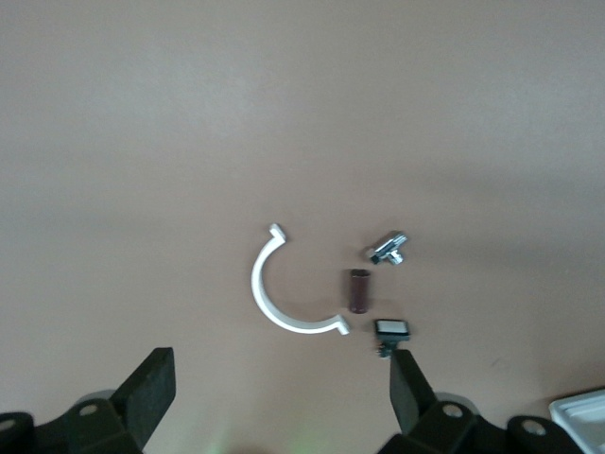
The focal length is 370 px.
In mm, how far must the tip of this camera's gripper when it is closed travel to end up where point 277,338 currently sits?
445

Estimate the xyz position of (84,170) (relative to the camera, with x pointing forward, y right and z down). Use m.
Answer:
(0.543, -0.330, -0.090)

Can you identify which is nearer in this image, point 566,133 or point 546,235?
point 566,133

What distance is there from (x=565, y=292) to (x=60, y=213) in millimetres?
776

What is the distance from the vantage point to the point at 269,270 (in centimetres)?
56.4

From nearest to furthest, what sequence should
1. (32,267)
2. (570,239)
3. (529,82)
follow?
(529,82)
(570,239)
(32,267)

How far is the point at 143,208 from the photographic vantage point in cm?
55.3

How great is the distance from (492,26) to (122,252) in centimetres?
60.9

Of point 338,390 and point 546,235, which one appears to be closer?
point 546,235

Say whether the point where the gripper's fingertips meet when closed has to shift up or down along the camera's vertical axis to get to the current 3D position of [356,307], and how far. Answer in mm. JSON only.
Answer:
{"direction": "down", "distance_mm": 51}

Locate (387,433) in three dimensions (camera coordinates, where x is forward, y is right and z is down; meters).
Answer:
(0.628, 0.141, 0.350)

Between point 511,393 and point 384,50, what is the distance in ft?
1.848

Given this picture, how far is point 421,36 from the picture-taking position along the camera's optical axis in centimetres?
46.5

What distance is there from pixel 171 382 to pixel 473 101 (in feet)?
1.606

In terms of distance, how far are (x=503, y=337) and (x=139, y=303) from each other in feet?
1.908

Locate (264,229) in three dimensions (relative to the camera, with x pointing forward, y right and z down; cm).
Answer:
(54.7, -6.2, -0.3)

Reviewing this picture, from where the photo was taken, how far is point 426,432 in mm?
95

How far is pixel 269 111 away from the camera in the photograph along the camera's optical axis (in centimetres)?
50.2

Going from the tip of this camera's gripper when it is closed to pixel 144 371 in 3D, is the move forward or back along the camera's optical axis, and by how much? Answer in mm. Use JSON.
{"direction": "back", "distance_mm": 36}

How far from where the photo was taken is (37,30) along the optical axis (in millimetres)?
496

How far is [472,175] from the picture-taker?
506 mm

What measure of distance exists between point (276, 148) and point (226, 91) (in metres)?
0.103

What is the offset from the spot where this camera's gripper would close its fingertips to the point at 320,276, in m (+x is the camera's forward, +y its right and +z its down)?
(0.396, 0.034, 0.007)

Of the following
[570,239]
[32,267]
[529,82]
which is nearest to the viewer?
[529,82]

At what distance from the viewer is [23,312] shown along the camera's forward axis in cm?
61.6

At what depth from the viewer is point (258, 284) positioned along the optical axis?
55.6 centimetres

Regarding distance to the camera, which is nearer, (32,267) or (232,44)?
(232,44)
